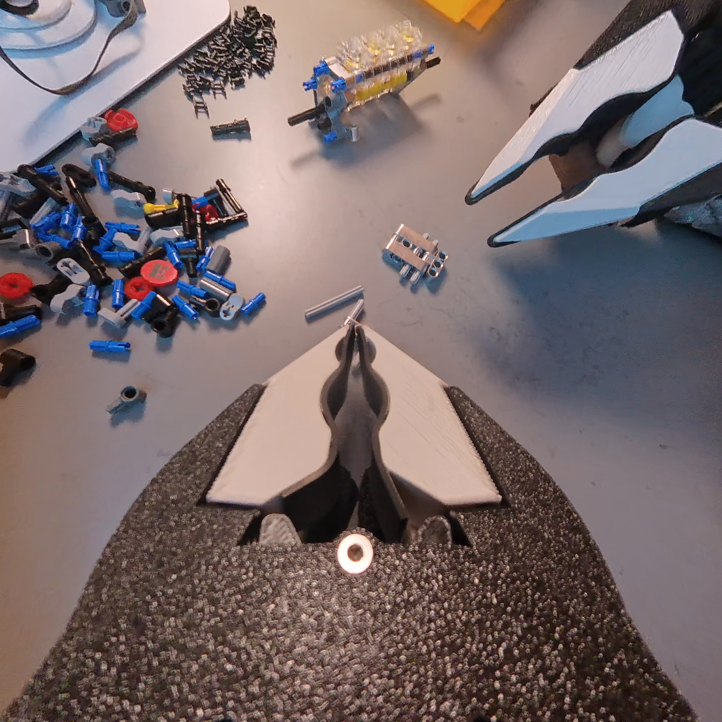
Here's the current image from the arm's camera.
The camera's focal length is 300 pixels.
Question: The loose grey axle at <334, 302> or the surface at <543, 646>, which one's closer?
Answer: The surface at <543, 646>

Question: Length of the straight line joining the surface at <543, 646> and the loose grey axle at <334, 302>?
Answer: Roughly 6.4 inches

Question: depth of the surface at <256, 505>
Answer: Roughly 2.5 inches

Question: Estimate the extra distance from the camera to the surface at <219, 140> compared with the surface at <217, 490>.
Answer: Roughly 5.1 inches

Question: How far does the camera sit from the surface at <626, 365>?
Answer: Roughly 8.7 inches

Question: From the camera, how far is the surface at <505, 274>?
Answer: Roughly 8.6 inches

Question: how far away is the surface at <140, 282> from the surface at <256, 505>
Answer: Roughly 5.8 inches

